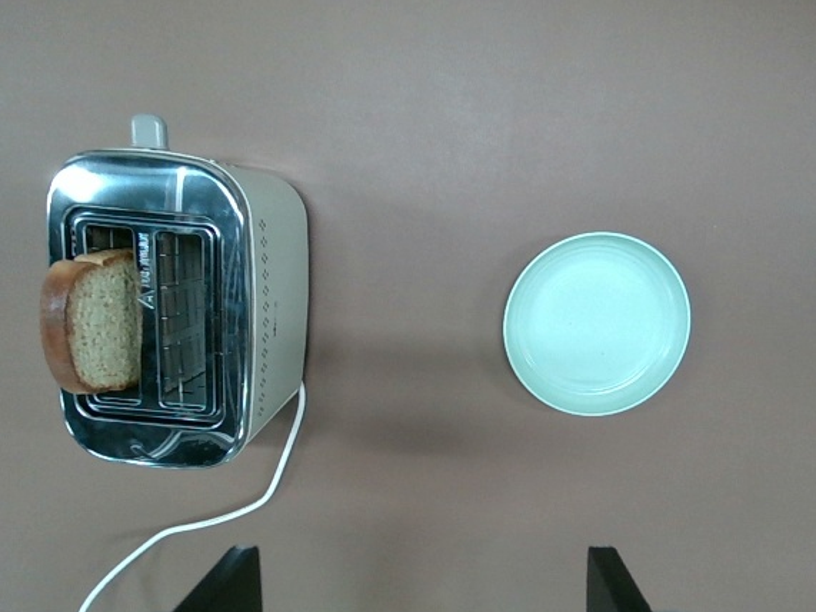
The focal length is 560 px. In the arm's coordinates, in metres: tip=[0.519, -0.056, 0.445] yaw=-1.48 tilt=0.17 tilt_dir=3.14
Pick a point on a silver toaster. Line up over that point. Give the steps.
Silver toaster: pixel (215, 230)
Where the gripper would land: (458, 299)
Gap right in the picture ~ -0.176 m
Gap up in the picture ~ 0.085 m
Picture right, in the arm's axes = (cos(yaw), sin(yaw)) = (cos(-1.48), sin(-1.48)) = (0.091, -0.996)
Picture up, in the arm's axes = (-sin(yaw), cos(yaw)) = (0.996, 0.091)
Move = gap right * picture right + gap up * picture up = -0.176 * (0.091, -0.996) + 0.085 * (0.996, 0.091) = (0.069, 0.183) m
Goal = tip + move = (0.519, -0.056) + (0.069, 0.183) = (0.588, 0.127) m
Distance to move = sqrt(0.069**2 + 0.183**2) = 0.196 m
Lined up to begin with (within 0.02 m)? 0.196 >= 0.02, so no
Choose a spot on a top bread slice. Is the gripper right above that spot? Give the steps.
Top bread slice: pixel (90, 292)
Where the gripper would land: (458, 299)
Gap right in the picture ~ -0.260 m
Gap up in the picture ~ 0.045 m
Picture right, in the arm's axes = (cos(yaw), sin(yaw)) = (cos(-1.48), sin(-1.48)) = (0.091, -0.996)
Picture up, in the arm's axes = (-sin(yaw), cos(yaw)) = (0.996, 0.091)
Move = gap right * picture right + gap up * picture up = -0.260 * (0.091, -0.996) + 0.045 * (0.996, 0.091) = (0.021, 0.263) m
Goal = tip + move = (0.519, -0.056) + (0.021, 0.263) = (0.540, 0.207) m
Distance to move = sqrt(0.021**2 + 0.263**2) = 0.264 m
Lined up (within 0.02 m)? 0.264 >= 0.02, so no
